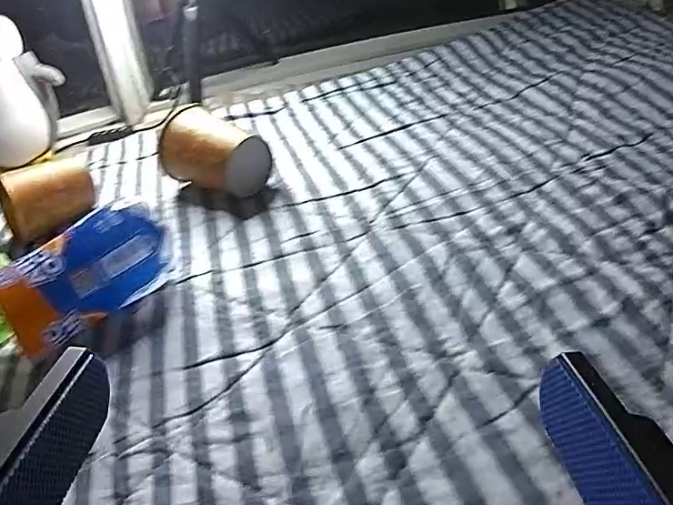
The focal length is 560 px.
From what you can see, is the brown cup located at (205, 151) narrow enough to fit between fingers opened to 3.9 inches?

Yes

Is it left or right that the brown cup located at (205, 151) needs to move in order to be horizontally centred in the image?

Right

